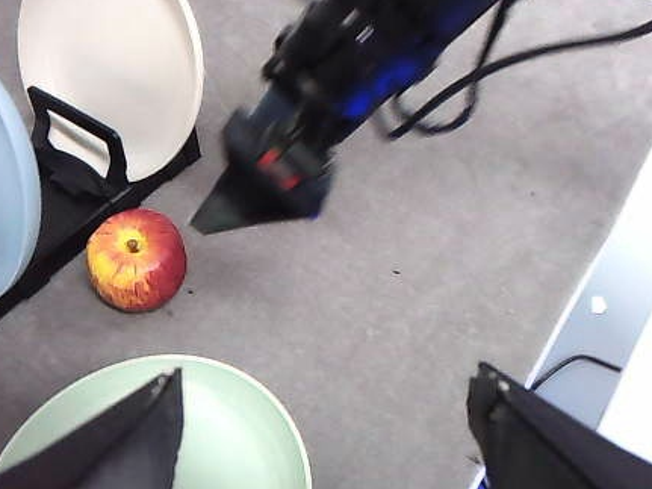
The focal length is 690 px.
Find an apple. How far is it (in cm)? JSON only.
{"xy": [133, 252], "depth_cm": 49.7}
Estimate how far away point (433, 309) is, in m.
0.55
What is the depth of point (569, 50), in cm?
76.4
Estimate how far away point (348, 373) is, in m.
0.51
